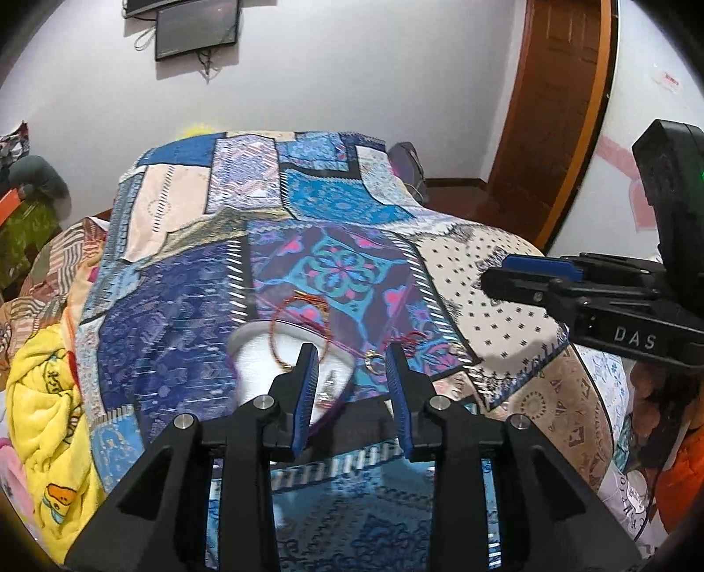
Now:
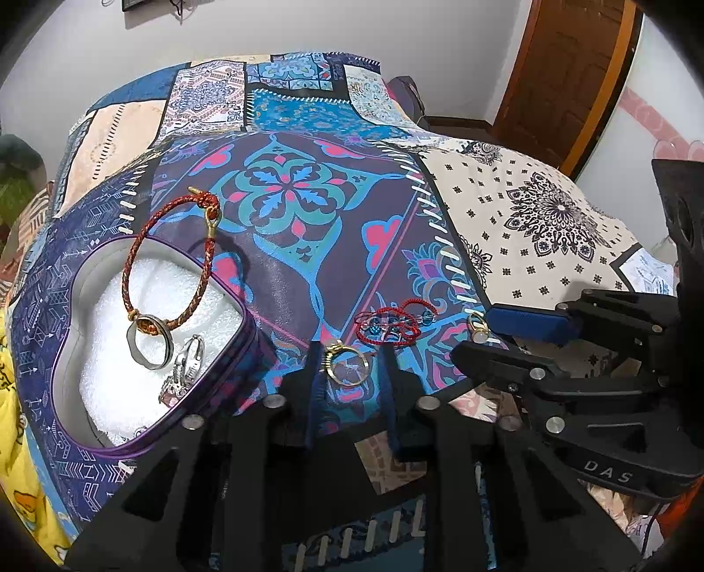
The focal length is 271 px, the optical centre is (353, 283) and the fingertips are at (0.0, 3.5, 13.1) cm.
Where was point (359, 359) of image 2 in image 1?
[385, 361]
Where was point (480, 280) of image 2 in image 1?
[453, 320]
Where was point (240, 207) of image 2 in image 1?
[315, 280]
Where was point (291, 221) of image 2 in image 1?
[346, 289]
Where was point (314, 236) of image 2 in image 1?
[359, 298]
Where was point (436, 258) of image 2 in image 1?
[425, 309]
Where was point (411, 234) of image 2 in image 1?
[411, 296]
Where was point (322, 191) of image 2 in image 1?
[361, 272]
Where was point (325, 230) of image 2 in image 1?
[365, 294]
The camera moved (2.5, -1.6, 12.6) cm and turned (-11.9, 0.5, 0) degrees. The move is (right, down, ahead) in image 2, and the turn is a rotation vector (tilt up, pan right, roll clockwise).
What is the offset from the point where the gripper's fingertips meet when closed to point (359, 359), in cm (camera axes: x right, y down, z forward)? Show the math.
Match in image 1: (385, 361)
Lens distortion: small
Corrected for the turn = (385, 361) rotated by (11.9, -0.5, 0) degrees = (381, 303)
Parallax in y = 303 - 359 = -56 px
Pixels from centre = 303 - 283 = 20 px
Depth = (focal length * move down - pixels from centre * move ahead) / parallax = (271 * (-1.6) - 20 * 12.6) / (-56) = (-433.6 - 252) / (-56) = -685.6 / (-56) = 12.2 cm
Right of the camera = (x - centre x) * depth / focal length = (359 - 353) * 12.2 / 271 = 0.3 cm
Down from the camera = (y - centre y) * depth / focal length = (359 - 283) * 12.2 / 271 = 3.4 cm
Offset = (right, down, depth) - fingertips = (0.3, 3.4, 12.2) - (0.0, 3.5, 13.1) = (0.3, -0.1, -0.9) cm
Between the fingers? yes
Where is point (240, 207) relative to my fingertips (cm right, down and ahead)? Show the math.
Match in image 1: (315, 280)
Lens distortion: too large to triangulate
Depth by eye: about 14.3 cm
Right of the camera: about -6.6 cm
Down from the camera: about -4.4 cm
Offset = (right, down, depth) - fingertips = (-6.6, -4.4, 14.3) - (0.0, 3.5, 13.1) = (-6.6, -7.9, 1.2) cm
Between the fingers? no
